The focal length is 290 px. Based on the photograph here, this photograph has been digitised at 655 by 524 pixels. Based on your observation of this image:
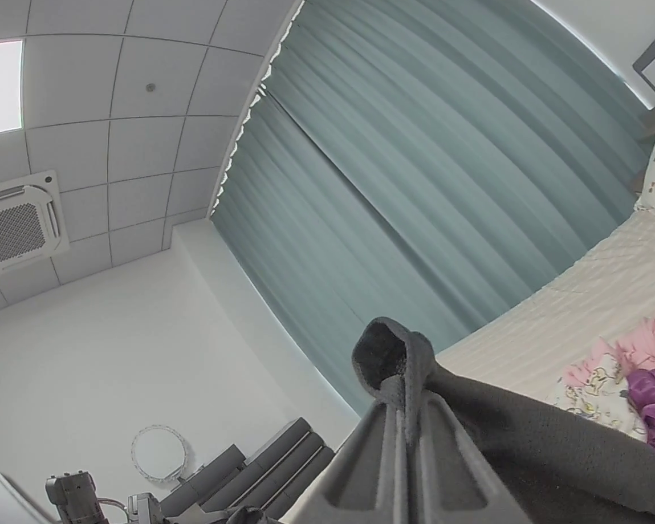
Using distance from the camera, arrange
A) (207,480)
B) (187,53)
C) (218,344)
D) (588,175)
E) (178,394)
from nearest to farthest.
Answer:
(588,175)
(187,53)
(207,480)
(178,394)
(218,344)

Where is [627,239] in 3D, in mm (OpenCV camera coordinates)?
(1049, -67, 700)

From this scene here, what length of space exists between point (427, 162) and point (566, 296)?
1.114 m

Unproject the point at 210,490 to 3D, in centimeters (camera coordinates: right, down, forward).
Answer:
(-99.5, 175.2, 199.0)

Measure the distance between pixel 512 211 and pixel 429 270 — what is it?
66.9 centimetres

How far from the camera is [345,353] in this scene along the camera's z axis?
263.9 cm

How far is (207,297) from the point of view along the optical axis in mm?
3144

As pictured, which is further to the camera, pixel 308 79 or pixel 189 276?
pixel 189 276

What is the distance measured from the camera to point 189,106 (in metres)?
2.158

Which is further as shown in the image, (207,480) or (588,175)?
(207,480)

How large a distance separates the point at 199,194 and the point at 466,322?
2893 mm

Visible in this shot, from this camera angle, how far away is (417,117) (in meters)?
1.582

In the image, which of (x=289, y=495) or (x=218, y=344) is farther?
(x=218, y=344)

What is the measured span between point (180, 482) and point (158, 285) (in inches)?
77.32

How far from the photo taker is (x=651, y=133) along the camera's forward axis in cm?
71.1

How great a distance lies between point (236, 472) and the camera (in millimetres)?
2210

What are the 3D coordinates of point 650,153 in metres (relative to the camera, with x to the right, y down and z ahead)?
(1.531, -0.524, 0.821)

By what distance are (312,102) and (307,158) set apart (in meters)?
0.431

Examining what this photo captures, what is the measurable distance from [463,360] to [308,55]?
2.273 meters

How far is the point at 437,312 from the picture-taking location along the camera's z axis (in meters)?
1.899

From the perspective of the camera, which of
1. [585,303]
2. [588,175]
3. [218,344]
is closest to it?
[585,303]

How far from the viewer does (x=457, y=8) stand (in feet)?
3.930

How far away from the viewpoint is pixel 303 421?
2.674m
